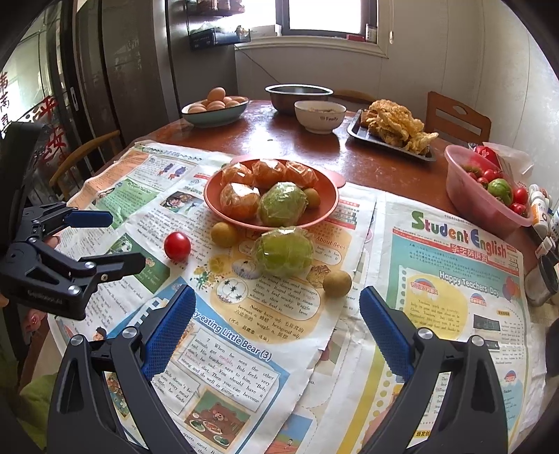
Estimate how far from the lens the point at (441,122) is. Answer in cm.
It's 74.0 cm away.
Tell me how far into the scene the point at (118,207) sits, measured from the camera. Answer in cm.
Close to 26.5 cm.
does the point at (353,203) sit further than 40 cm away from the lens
No
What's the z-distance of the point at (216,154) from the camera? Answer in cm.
That's 34.8 cm.
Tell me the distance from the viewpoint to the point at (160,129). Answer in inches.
It's about 20.9 in away.
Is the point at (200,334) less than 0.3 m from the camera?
Yes
